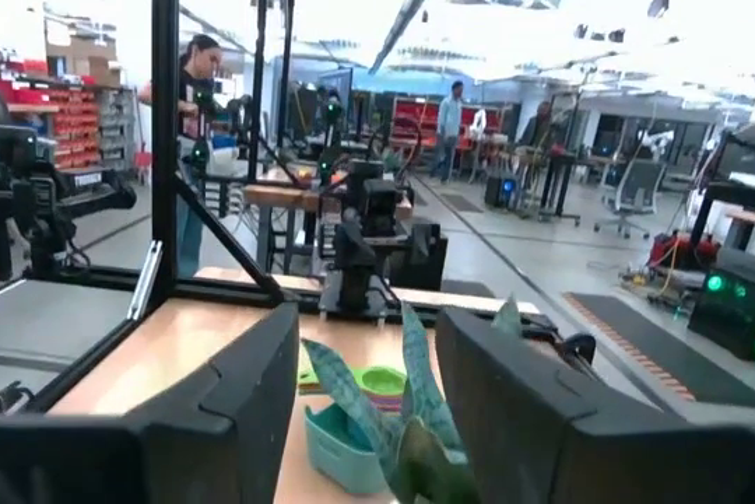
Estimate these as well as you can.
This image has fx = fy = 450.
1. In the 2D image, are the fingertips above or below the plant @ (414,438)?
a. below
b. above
b
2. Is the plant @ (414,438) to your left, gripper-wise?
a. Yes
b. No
b
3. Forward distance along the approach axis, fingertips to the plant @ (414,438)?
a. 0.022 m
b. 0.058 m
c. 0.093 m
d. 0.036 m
c
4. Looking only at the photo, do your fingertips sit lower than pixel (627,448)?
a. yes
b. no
b
